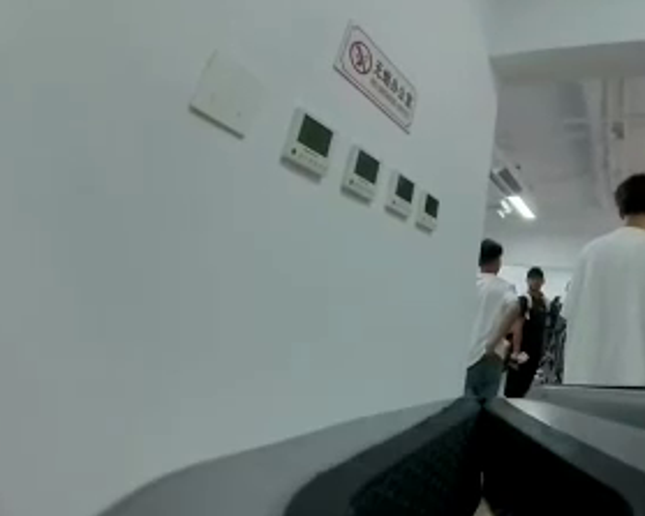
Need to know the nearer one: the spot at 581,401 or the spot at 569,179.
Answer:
the spot at 581,401
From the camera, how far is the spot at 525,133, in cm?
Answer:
Somewhere near 349 cm.
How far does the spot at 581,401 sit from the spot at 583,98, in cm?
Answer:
Best guess: 384 cm.
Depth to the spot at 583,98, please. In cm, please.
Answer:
258 cm.
